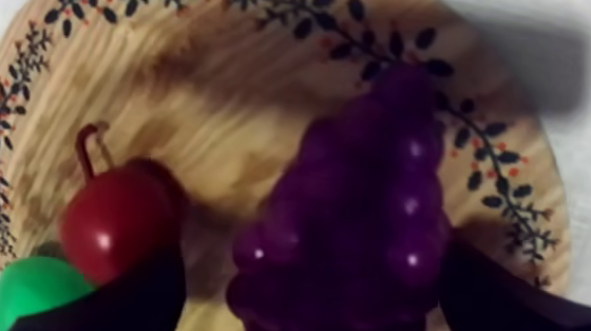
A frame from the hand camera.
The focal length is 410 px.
1. Going by depth from the camera, is point (x=69, y=8) the nearer one relative to point (x=69, y=180)? Yes or no?
Yes
2. From the camera's viewpoint, is point (x=362, y=226) closer in than the round wooden board at (x=212, y=96)? Yes or no?
Yes
3. distance the round wooden board at (x=212, y=96) and point (x=69, y=8)
75 millimetres
4. For this image, determine the depth of the small red fruit at (x=117, y=218).
132 millimetres
5. How distant is the small red fruit at (x=117, y=218) from point (x=133, y=80)?
57 millimetres
6. Find the distance between point (x=405, y=260) and the camera.
109 millimetres
7. How much distance lies between point (x=386, y=74) and point (x=69, y=180), point to point?
159 millimetres
8. How distant is point (x=406, y=48) from point (x=362, y=226)?
59 millimetres
